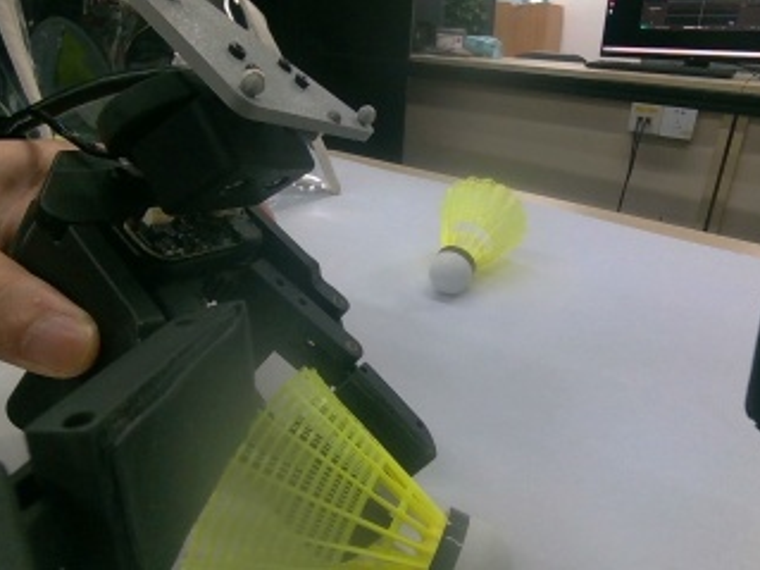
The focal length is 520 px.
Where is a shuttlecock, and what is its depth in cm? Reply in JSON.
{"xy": [482, 208], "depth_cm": 34.5}
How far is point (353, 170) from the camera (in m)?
0.60
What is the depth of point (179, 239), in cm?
15.5
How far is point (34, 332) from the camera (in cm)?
11.8
